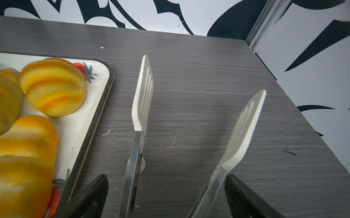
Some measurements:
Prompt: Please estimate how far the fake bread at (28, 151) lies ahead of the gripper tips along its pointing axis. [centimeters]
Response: 2.5

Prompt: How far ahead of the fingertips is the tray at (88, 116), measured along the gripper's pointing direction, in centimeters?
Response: 8.8

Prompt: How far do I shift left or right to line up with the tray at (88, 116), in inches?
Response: left: 4.2

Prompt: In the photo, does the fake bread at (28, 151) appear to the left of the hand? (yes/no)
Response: Yes

